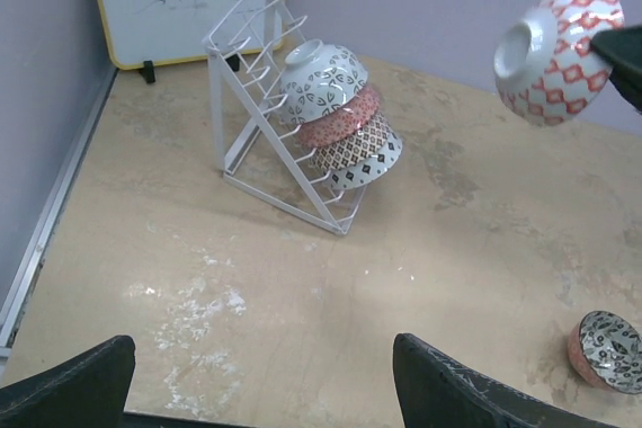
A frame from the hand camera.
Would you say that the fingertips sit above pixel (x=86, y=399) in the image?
Yes.
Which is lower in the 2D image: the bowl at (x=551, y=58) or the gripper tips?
In the 2D image, the gripper tips appear lower than the bowl at (x=551, y=58).
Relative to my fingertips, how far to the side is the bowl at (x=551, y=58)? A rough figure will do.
Roughly 9 in to the right.
